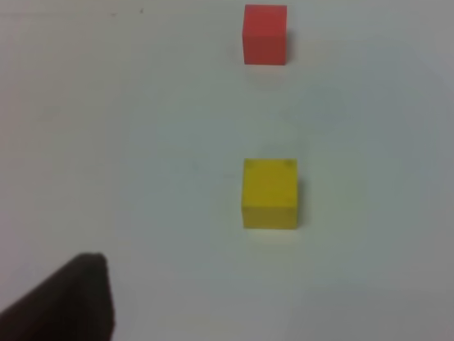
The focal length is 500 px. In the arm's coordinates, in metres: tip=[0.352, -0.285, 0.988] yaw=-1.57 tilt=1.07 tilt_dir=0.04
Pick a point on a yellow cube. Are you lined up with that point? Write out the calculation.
Yellow cube: at (270, 193)
Where the gripper would land if lowered vertically: below the picture
Error right in the picture ≈ -0.003 m
Error up in the picture ≈ 0.142 m
Picture right, in the arm's axes = (cos(yaw), sin(yaw)) = (cos(-1.57), sin(-1.57)) = (0.001, -1.000)
Picture up, in the arm's axes = (-sin(yaw), cos(yaw)) = (1.000, 0.001)
Move = error right × picture right + error up × picture up = -0.003 × (0.001, -1.000) + 0.142 × (1.000, 0.001) = (0.142, 0.003) m
New position = tip + move = (0.352, -0.285) + (0.142, 0.003) = (0.494, -0.282) m
Length of the move = √(0.142² + 0.003²) = 0.142 m
Lined up (within 0.02 m)? 0.142 ≥ 0.02, so no
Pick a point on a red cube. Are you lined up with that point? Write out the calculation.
Red cube: at (264, 34)
Where the gripper would land if lowered vertically: below the picture
Error right in the picture ≈ -0.004 m
Error up in the picture ≈ 0.304 m
Picture right, in the arm's axes = (cos(yaw), sin(yaw)) = (cos(-1.57), sin(-1.57)) = (0.001, -1.000)
Picture up, in the arm's axes = (-sin(yaw), cos(yaw)) = (1.000, 0.001)
Move = error right × picture right + error up × picture up = -0.004 × (0.001, -1.000) + 0.304 × (1.000, 0.001) = (0.304, 0.004) m
New position = tip + move = (0.352, -0.285) + (0.304, 0.004) = (0.656, -0.281) m
Length of the move = √(0.304² + 0.004²) = 0.304 m
Lined up (within 0.02 m)? 0.304 ≥ 0.02, so no
